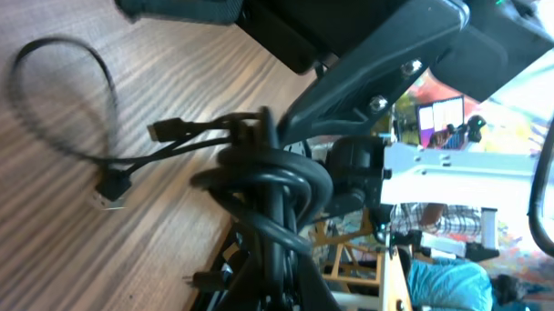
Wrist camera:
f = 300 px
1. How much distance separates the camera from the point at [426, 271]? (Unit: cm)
198.7 centimetres
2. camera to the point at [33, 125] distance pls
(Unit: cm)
18.6 centimetres
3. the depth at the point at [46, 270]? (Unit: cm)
18.6 centimetres
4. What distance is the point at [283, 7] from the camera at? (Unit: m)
0.140 metres
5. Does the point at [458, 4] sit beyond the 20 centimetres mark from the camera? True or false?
false
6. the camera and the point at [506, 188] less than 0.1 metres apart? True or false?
false
